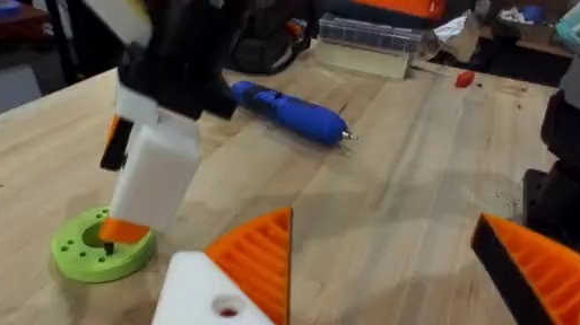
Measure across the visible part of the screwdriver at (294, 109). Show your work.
Physical size ≈ 4.4 cm
Opposite edges: (287, 128), (299, 99)
Size in pixels = sqrt((299 - 287)^2 + (128 - 99)^2) = 31 px
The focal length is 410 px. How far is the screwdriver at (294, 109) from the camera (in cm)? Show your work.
Distance from the camera = focal length * physical size / size in pixels = 410 * 4.4 / 31 = 58.2 cm
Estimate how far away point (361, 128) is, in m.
0.633
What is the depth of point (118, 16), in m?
0.225
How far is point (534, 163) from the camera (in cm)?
58.4
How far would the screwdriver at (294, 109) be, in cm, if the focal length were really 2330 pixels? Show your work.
Distance from the camera = focal length * physical size / size in pixels = 2330 * 4.4 / 31 = 330.7 cm
